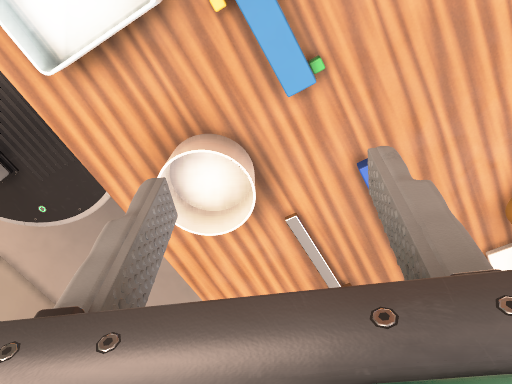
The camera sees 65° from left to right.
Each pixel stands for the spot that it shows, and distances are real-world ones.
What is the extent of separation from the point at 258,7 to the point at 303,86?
7.8 cm

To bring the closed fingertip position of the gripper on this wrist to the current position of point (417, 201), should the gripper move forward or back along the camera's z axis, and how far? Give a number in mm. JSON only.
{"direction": "back", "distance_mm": 47}

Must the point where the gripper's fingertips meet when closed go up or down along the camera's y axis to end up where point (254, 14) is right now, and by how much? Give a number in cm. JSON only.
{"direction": "up", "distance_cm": 14.7}

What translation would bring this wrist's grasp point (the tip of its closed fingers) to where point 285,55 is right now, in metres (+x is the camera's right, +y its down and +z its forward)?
(0.022, -0.118, 0.190)

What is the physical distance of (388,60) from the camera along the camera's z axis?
37.3 cm

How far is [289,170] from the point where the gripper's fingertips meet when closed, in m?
0.27

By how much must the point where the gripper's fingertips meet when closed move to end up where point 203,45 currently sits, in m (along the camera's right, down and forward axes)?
(-0.053, -0.133, 0.207)

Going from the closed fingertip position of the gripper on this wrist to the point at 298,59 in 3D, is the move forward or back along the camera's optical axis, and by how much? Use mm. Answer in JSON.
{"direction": "forward", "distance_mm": 192}

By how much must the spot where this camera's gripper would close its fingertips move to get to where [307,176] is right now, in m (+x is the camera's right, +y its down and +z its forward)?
(0.052, -0.014, 0.274)

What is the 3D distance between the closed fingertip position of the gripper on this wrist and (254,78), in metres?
0.25

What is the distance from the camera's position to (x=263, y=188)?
0.45m

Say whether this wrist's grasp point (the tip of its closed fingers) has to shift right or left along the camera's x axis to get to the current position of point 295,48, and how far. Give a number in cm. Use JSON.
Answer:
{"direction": "right", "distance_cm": 3.0}

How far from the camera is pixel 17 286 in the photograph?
1.53m

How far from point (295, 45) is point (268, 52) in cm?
2.4

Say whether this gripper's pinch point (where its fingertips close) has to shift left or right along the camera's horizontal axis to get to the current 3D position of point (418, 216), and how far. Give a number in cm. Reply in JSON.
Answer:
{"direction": "right", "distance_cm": 4.1}

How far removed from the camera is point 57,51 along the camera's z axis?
1.233ft

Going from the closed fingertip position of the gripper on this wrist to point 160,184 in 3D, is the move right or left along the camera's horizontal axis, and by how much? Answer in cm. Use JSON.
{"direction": "left", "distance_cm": 4.2}

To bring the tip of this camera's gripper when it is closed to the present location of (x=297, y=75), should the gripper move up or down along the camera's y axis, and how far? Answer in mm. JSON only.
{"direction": "up", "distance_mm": 102}

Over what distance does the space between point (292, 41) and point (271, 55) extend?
0.02 metres

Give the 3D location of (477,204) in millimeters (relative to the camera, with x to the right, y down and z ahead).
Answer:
(249, 14, 450)
